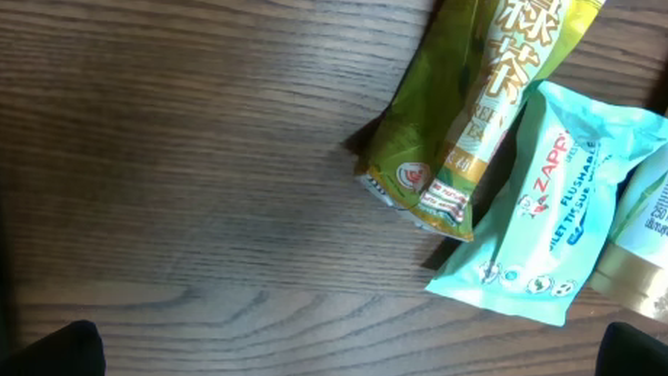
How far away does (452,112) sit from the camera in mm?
187

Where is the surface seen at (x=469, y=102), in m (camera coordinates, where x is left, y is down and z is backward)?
(-0.051, -0.032, -0.177)

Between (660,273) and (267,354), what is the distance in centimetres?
20.6

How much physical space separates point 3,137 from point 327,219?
0.16 m

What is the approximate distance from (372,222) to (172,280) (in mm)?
109

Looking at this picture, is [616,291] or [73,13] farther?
[616,291]

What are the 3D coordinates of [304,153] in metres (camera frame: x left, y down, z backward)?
(0.015, -0.017, -0.234)

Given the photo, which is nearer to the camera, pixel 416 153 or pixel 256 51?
pixel 416 153

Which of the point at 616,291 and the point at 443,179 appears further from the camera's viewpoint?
the point at 616,291

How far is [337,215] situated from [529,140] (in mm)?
100

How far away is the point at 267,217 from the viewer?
243 millimetres

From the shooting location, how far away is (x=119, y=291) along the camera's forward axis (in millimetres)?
248

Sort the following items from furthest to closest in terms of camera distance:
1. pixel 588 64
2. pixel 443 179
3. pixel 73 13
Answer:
1. pixel 588 64
2. pixel 73 13
3. pixel 443 179

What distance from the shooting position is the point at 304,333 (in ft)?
0.87

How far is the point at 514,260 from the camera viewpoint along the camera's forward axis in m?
0.23

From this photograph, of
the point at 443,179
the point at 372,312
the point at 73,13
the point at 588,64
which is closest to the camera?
the point at 443,179

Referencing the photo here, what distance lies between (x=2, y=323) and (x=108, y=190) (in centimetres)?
8.8

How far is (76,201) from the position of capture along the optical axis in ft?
0.76

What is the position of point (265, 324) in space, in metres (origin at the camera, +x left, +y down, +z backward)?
(0.038, 0.075, -0.261)

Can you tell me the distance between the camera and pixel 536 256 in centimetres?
22.6

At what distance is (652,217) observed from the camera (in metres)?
0.22

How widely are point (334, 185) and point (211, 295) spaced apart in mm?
89

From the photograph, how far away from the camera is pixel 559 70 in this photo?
23.3cm
